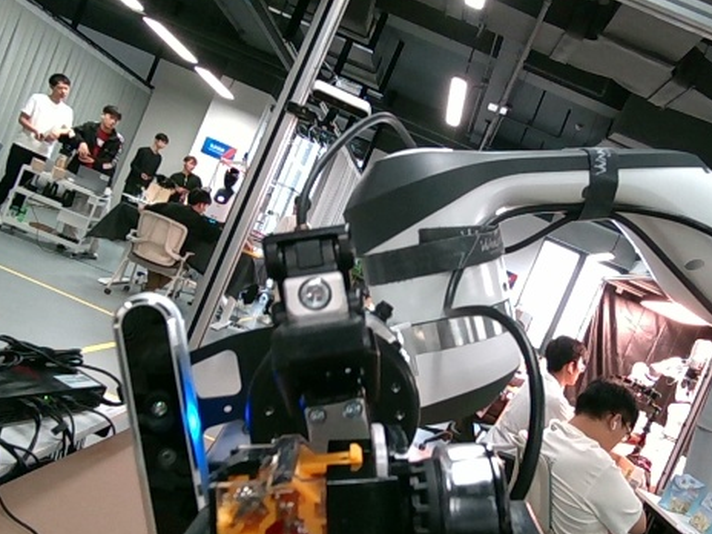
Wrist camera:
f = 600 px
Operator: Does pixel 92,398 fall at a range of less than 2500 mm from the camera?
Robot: Yes.
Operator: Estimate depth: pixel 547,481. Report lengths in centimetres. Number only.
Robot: 225.5
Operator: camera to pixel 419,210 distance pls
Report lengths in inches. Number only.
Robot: 15.0
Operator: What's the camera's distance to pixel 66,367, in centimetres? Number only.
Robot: 115.3
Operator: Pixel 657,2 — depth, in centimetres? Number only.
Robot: 114.3
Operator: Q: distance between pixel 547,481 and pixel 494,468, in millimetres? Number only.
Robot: 2375
